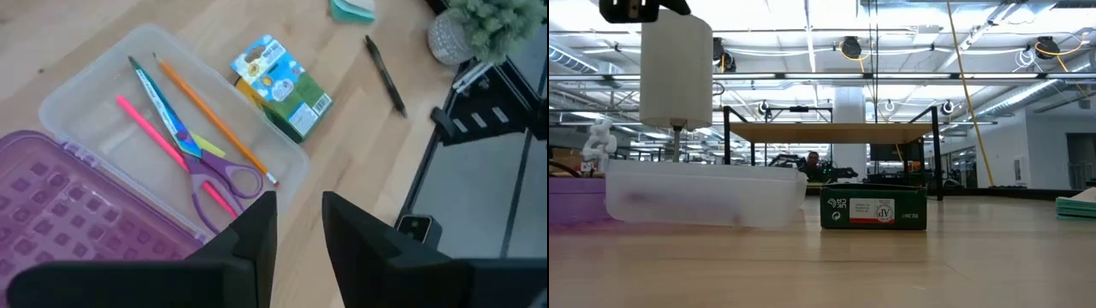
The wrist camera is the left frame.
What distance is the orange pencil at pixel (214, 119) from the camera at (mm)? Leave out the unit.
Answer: 293
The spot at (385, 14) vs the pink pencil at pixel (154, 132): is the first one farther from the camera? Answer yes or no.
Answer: Yes.
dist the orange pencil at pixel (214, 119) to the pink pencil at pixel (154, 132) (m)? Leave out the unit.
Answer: 0.061
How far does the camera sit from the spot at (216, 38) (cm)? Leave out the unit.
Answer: 32.1
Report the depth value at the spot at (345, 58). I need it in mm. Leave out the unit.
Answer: 404
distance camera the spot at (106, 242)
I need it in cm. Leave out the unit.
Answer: 23.6
